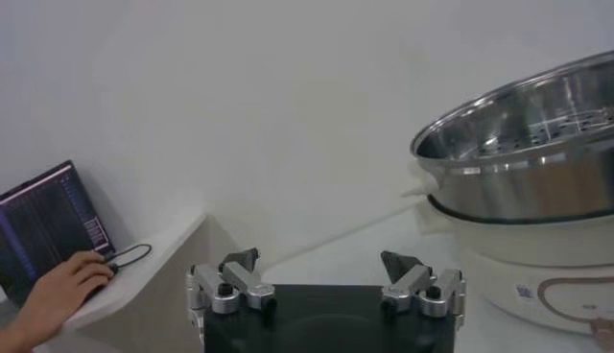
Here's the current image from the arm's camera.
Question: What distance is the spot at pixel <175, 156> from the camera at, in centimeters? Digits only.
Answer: 75.2

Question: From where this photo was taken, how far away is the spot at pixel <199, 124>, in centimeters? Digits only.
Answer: 72.7

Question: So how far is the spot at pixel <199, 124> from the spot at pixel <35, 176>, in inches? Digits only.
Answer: 17.6

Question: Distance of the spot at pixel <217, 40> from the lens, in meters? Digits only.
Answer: 0.672

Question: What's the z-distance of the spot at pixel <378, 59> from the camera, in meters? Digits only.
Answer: 0.664

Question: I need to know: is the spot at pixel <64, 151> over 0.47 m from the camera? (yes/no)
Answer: yes

